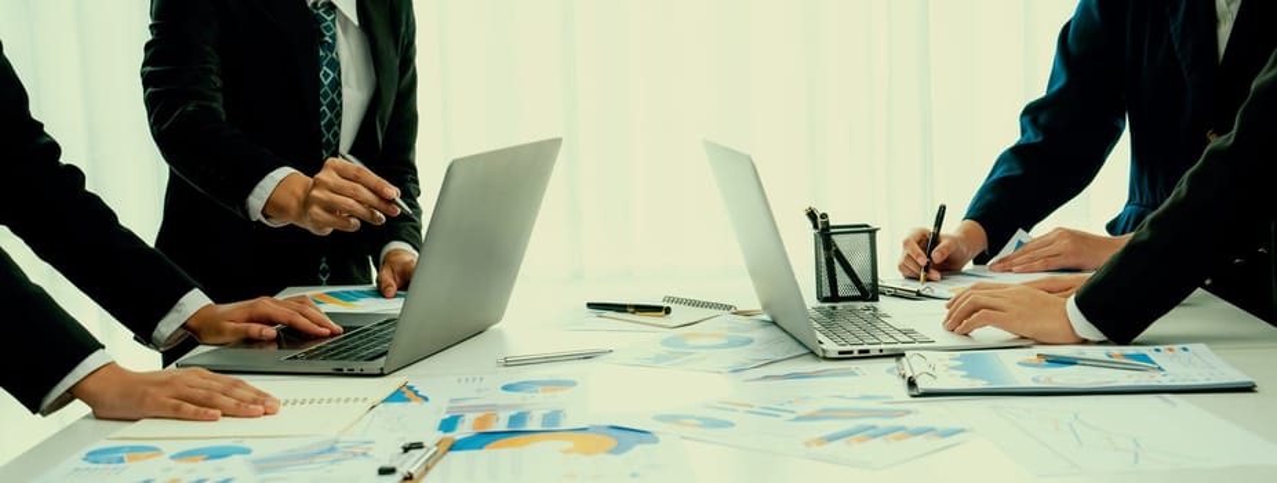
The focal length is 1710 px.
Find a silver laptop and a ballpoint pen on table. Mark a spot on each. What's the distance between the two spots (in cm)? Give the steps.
Silver laptop: at (440, 276), depth: about 157.5 cm
Ballpoint pen on table: at (550, 356), depth: about 159.8 cm
Offset in the image plane: about 12.5 cm
Depth offset = 159.8 - 157.5 = 2.3 cm
Total distance = sqrt(offset in the image plane^2 + depth offset^2) = sqrt(12.5^2 + 2.3^2) = 12.7 cm
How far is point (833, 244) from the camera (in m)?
1.844
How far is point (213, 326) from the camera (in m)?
1.666
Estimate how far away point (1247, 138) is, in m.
1.520
